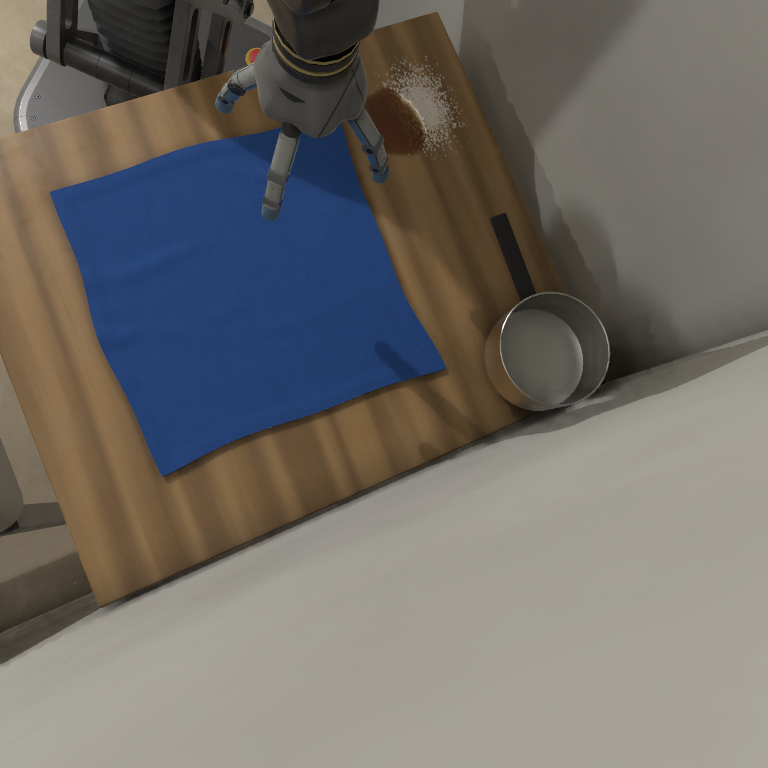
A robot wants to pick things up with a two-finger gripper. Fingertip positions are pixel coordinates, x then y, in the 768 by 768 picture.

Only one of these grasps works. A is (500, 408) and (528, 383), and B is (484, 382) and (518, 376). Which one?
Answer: A

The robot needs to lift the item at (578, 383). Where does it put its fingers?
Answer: [[479, 348], [504, 349]]

